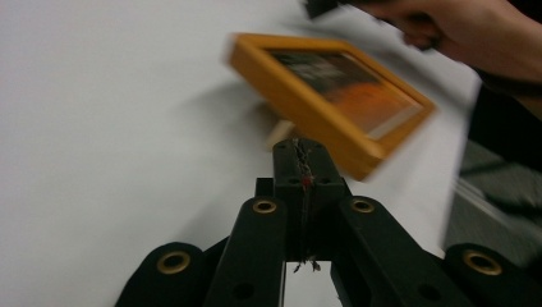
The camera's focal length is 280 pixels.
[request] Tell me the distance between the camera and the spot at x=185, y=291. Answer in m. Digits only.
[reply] 0.05
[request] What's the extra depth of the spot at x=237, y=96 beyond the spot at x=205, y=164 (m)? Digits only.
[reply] 0.05
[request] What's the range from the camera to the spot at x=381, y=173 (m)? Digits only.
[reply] 0.22
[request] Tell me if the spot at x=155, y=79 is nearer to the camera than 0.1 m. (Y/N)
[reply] N
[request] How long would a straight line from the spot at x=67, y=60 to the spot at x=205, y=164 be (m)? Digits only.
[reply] 0.14
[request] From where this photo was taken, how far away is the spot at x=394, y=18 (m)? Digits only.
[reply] 0.27
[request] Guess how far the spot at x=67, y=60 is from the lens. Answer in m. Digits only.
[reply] 0.21
